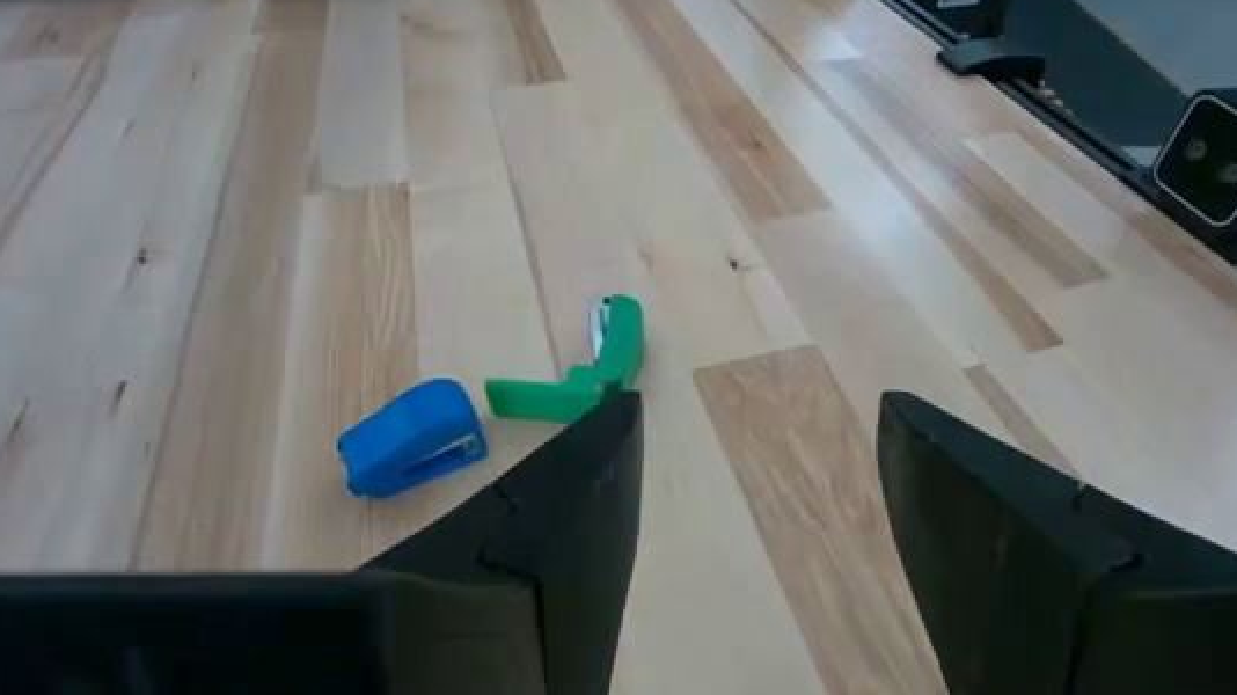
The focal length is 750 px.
would the blue mini stapler be more than 6 cm across
Format: JSON
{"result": false}
Tell me the actual length of the blue mini stapler. I need it in cm. Format: JSON
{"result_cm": 3.7}
i need the depth for the blue mini stapler
I need it in cm. Format: JSON
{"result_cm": 21.0}
